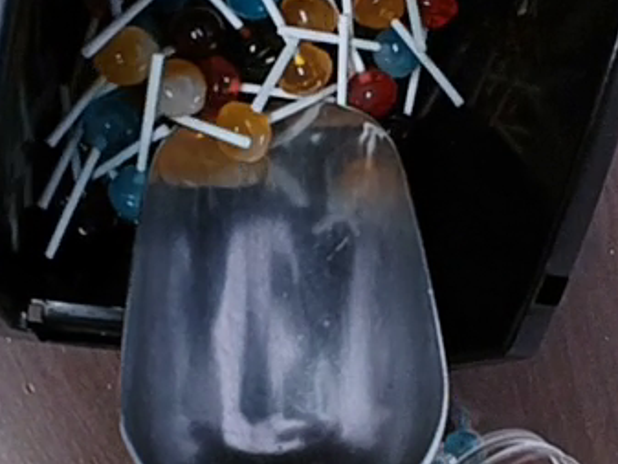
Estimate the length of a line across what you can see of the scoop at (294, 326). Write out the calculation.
Physical size ~ 5.7 cm
Opposite edges: (127, 326), (437, 326)
Size in pixels = 437 - 127 = 310 px
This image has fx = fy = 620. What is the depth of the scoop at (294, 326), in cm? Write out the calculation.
Depth = focal length * physical size / size in pixels = 620 * 5.7 / 310 = 11.4 cm
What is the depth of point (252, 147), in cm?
14.3
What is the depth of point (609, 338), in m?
0.32
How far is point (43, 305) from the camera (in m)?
0.13
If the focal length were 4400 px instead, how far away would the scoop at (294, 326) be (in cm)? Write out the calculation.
Depth = focal length * physical size / size in pixels = 4400 * 5.7 / 310 = 80.9 cm
